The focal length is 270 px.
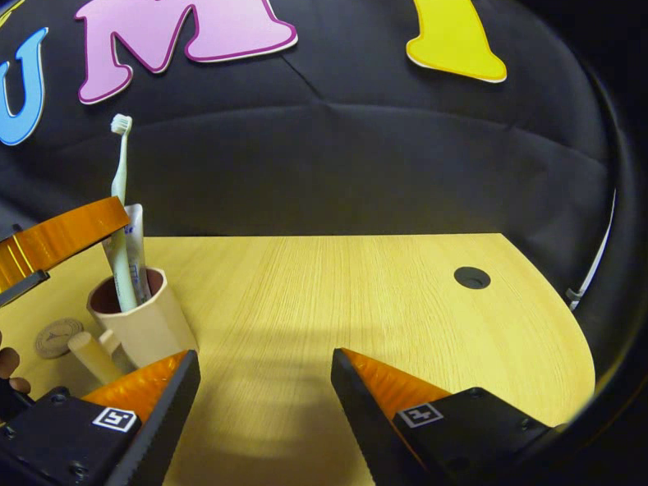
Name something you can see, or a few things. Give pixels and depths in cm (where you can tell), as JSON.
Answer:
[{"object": "round coaster", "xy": [57, 336], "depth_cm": 19.9}, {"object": "beige cup", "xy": [144, 325], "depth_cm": 17.1}, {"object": "toothbrush", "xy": [118, 181]}, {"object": "white toothpaste tube", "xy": [135, 243], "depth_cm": 18.3}, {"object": "wooden desktop", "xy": [325, 304], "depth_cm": 30.7}]

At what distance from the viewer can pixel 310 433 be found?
0.16 m

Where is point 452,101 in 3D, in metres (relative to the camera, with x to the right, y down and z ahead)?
(0.200, -0.219, 0.293)

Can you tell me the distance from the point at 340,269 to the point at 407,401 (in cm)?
28.9

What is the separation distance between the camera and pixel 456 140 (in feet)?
1.10

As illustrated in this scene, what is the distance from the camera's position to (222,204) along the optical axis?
1.381 feet

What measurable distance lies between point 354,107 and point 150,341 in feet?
1.26

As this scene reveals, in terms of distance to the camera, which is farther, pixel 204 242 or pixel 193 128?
pixel 204 242

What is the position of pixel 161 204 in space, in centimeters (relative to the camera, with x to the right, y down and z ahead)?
(-30.0, -8.4, 41.8)

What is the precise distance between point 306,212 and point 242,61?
283 millimetres

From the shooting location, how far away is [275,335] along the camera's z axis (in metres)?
0.26

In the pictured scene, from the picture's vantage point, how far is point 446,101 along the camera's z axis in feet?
0.97

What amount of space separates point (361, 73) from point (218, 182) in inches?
11.37

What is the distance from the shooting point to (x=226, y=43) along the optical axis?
0.760 feet

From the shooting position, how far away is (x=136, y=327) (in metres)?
0.17

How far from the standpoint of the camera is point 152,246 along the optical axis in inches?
18.08

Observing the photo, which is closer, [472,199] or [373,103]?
[373,103]

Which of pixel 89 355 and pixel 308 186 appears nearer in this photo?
pixel 89 355
